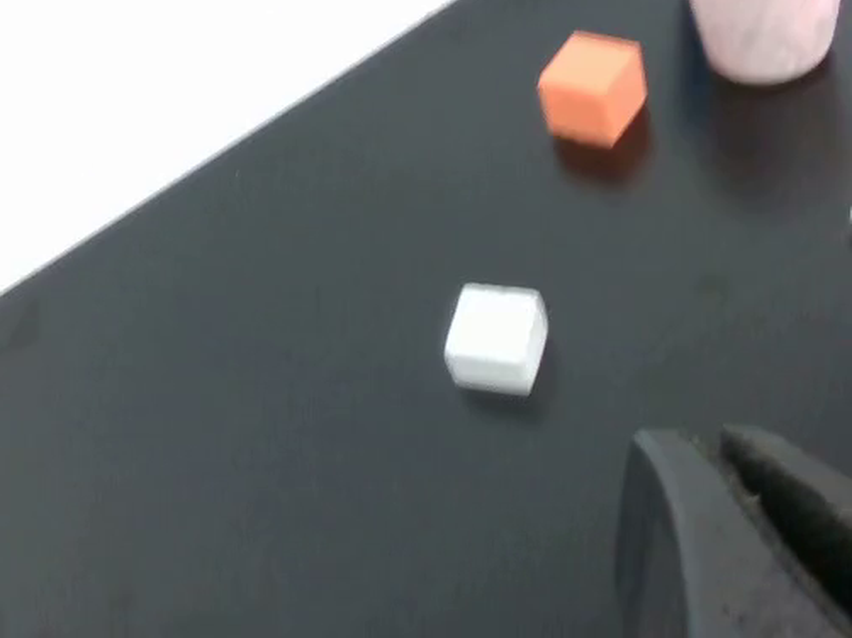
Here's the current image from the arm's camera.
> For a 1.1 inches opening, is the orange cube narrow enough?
No.
